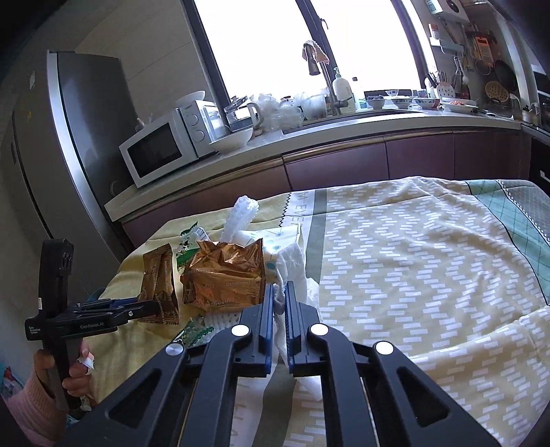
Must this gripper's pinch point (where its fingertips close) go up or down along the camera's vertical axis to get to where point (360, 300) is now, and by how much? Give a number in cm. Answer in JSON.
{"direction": "down", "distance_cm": 2.2}

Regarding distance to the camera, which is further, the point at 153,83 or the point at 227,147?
the point at 153,83

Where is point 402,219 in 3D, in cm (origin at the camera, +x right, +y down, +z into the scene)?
(17.3, -2.7, 25.6)

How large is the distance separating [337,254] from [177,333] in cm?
21.2

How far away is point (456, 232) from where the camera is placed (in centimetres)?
19.5

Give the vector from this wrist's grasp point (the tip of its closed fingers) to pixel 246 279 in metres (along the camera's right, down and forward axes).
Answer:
(-0.030, 0.001, 0.064)

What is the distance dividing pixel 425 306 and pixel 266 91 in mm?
1277

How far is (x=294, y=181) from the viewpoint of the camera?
64.5cm

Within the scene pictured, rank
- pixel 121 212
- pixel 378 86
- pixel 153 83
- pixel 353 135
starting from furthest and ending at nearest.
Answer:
pixel 378 86 → pixel 153 83 → pixel 121 212 → pixel 353 135

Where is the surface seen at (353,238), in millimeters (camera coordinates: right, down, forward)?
(98, -1, 259)

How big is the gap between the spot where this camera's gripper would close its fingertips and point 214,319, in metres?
0.107

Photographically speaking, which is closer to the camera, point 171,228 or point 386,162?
point 171,228

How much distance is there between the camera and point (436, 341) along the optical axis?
11.9 cm

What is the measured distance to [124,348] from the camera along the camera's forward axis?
199 mm

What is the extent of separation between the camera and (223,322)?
0.641 feet

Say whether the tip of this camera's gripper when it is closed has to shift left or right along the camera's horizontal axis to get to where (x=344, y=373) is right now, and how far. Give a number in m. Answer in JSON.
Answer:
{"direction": "right", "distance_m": 0.021}

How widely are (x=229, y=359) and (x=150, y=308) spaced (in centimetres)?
20.0

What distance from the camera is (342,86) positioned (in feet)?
2.821

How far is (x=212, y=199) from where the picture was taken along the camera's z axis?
677mm

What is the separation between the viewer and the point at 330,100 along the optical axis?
0.890 m

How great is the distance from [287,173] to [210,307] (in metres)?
0.520

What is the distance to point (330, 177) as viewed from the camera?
63.3 cm

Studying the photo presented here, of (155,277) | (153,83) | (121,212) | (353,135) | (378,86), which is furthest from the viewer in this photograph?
(378,86)

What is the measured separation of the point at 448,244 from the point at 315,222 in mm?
193

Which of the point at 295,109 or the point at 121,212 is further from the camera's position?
the point at 295,109

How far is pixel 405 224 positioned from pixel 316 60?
2.754ft

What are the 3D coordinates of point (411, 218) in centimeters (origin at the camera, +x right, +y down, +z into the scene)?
(18.6, -2.7, 25.0)
